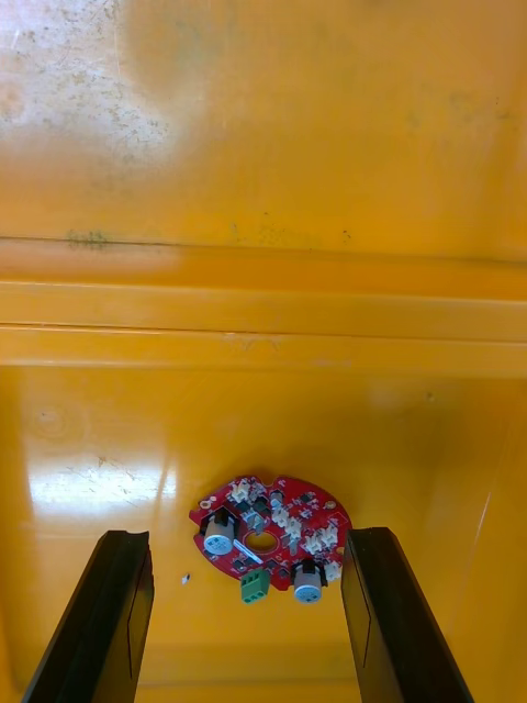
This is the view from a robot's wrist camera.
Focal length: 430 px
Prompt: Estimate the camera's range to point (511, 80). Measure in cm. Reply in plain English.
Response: Its depth is about 18.3 centimeters.

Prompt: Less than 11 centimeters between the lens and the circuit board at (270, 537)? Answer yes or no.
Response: no

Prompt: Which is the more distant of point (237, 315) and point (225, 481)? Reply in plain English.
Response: Point (225, 481) is more distant.

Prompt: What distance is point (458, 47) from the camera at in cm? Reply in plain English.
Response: About 17.8 centimeters from the camera.

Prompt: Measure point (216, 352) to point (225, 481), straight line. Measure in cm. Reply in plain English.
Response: Just about 12.1 centimeters.

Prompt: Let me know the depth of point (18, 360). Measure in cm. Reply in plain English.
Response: Estimated at 14.8 centimeters.

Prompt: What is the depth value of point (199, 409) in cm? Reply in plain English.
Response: 22.8 centimeters.

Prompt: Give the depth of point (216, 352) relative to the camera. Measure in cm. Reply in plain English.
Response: 14.9 centimeters, roughly.

